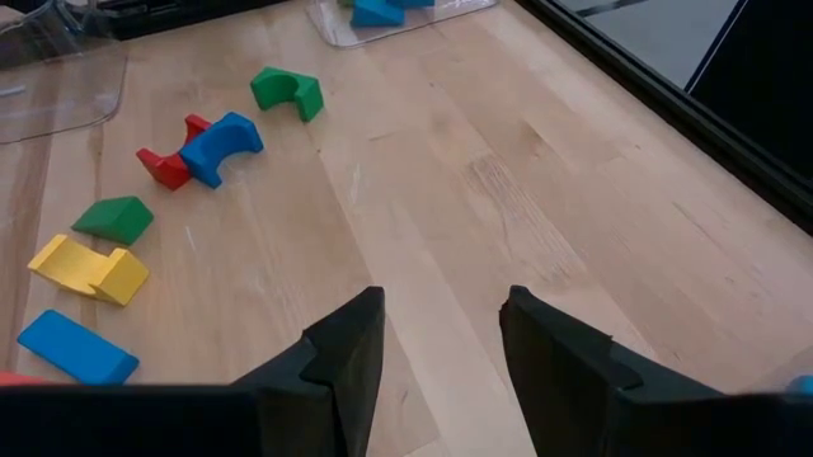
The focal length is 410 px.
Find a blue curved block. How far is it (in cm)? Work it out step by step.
Pixel: (230, 139)
Edges: (192, 173), (253, 124)
Apparent size = √((253 − 192)² + (173 − 124)²) = 78 px
True size ≈ 6.6 cm
Depth = focal length × true size / apparent size = 410 × 6.6 / 78 = 34.7 cm
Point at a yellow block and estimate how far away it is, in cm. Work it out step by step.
Pixel: (106, 278)
Edges: (81, 294), (93, 251)
Apparent size = √((93 − 81)² + (294 − 251)²) = 45 px
True size ≈ 3.2 cm
Depth = focal length × true size / apparent size = 410 × 3.2 / 45 = 29.2 cm
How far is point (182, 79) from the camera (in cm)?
45.1
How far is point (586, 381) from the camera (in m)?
0.066
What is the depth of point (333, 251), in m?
0.305
